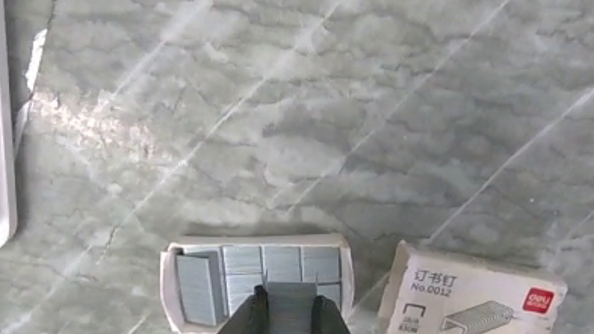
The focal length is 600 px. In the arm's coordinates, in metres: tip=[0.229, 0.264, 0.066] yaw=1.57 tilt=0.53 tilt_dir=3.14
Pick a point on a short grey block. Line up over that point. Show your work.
Short grey block: at (321, 260)
Where the gripper would land: (295, 246)
Error right in the image ~ 0.008 m
Error up in the image ~ -0.005 m
Image right, in the arm's axes = (cos(yaw), sin(yaw)) = (cos(1.57), sin(1.57)) = (0.001, 1.000)
Image up, in the arm's axes = (-sin(yaw), cos(yaw)) = (-1.000, 0.001)
Move = error right * image right + error up * image up = 0.008 * (0.001, 1.000) + (-0.005) * (-1.000, 0.001) = (0.005, 0.008) m
New position = tip + move = (0.229, 0.264) + (0.005, 0.008) = (0.234, 0.272) m
Distance to move = sqrt(0.005**2 + 0.008**2) = 0.009 m
Lined up already (within 0.02 m)? 0.009 < 0.02, so yes
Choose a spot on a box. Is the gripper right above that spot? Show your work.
Box: at (475, 306)
Where the gripper would land: (295, 246)
Error right in the image ~ 0.058 m
Error up in the image ~ -0.019 m
Image right, in the arm's axes = (cos(yaw), sin(yaw)) = (cos(1.57), sin(1.57)) = (0.001, 1.000)
Image up, in the arm's axes = (-sin(yaw), cos(yaw)) = (-1.000, 0.001)
Move = error right * image right + error up * image up = 0.058 * (0.001, 1.000) + (-0.019) * (-1.000, 0.001) = (0.019, 0.058) m
New position = tip + move = (0.229, 0.264) + (0.019, 0.058) = (0.248, 0.322) m
Distance to move = sqrt(0.019**2 + 0.058**2) = 0.061 m
Lined up (within 0.02 m)? 0.061 >= 0.02, so no
